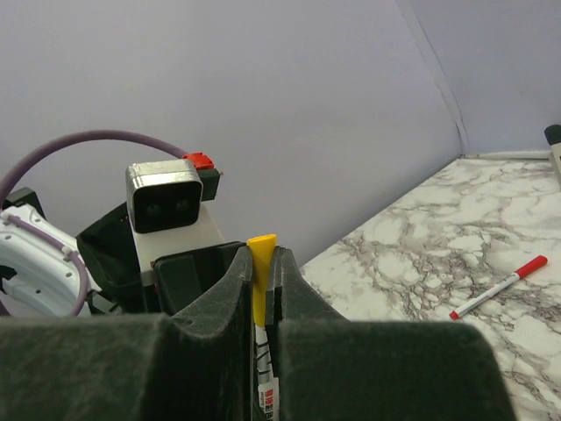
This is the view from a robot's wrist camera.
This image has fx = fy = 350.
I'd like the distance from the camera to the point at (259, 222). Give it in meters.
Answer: Approximately 0.752 m.
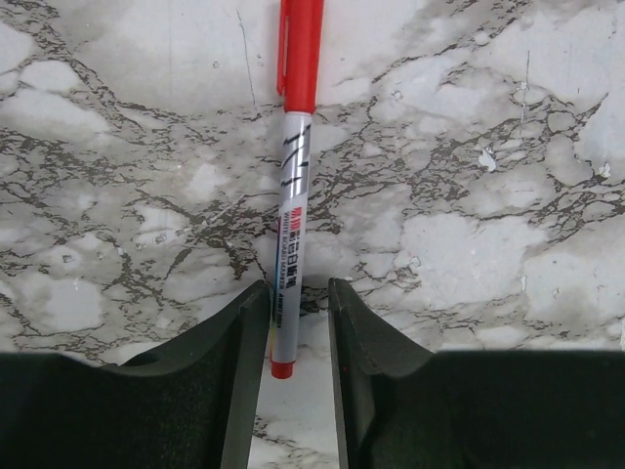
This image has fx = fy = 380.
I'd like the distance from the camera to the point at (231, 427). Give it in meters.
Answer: Approximately 0.086 m.
